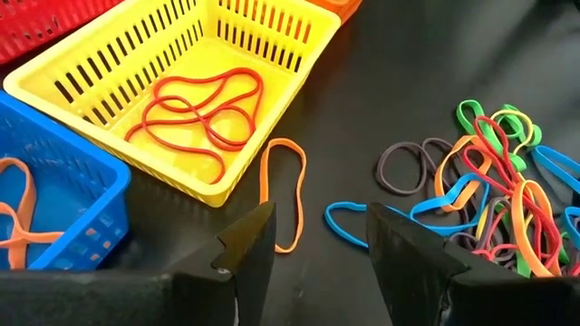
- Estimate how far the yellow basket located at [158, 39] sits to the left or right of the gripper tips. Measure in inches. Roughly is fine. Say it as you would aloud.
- Left by four inches
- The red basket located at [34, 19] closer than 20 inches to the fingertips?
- Yes
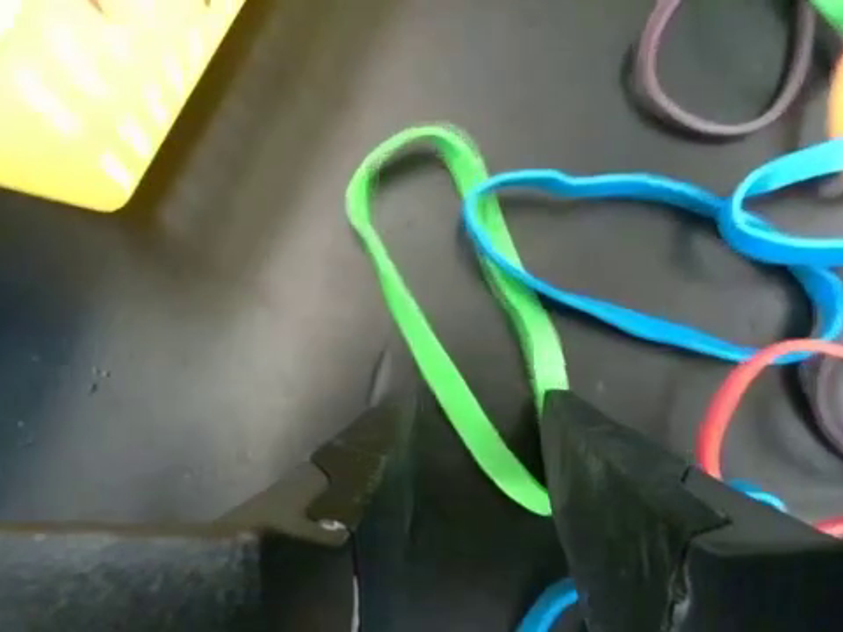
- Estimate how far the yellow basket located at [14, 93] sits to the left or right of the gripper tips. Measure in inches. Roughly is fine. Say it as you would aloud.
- Left by two inches
